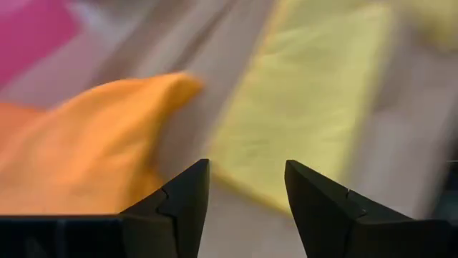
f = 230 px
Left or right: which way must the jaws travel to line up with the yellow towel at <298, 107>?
right
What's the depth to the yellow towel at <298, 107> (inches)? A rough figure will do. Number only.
11
